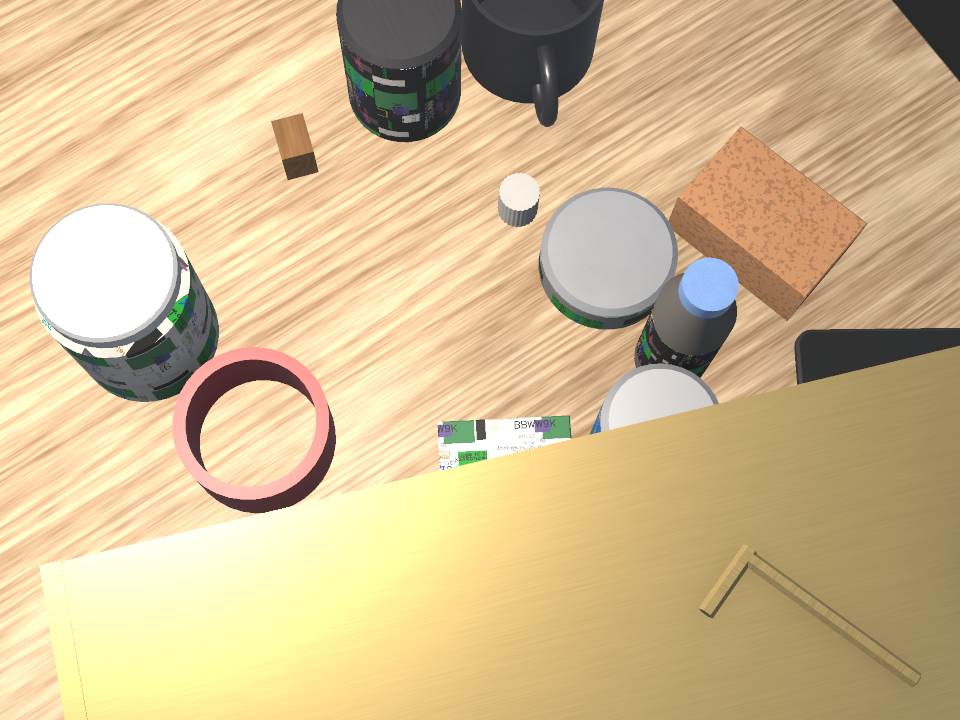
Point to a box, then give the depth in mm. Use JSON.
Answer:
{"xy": [765, 222], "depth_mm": 854}

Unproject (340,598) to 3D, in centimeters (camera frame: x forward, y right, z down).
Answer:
(51.4, -5.1, 8.7)

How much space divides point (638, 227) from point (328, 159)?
0.208 metres

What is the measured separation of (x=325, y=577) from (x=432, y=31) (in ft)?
1.336

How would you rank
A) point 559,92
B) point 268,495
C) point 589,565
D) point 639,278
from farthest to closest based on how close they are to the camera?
point 559,92 > point 639,278 > point 268,495 > point 589,565

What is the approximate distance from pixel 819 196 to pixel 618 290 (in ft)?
0.447

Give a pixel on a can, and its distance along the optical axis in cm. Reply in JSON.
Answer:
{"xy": [402, 64], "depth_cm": 81.4}

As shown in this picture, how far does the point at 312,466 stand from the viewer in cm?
81.0

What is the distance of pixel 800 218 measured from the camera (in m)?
0.855

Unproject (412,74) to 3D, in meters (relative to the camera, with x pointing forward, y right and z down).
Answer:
(0.824, -0.040, -0.168)

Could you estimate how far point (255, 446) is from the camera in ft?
2.827

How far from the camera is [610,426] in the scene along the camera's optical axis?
2.440 ft

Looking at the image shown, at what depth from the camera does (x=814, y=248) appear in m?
0.850

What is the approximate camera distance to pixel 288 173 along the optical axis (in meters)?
0.900

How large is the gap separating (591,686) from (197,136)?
1.761 ft

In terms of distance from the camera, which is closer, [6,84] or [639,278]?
[639,278]

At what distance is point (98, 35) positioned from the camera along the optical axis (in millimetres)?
935

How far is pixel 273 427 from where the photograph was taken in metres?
0.865

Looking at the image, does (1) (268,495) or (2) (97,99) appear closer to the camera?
(1) (268,495)
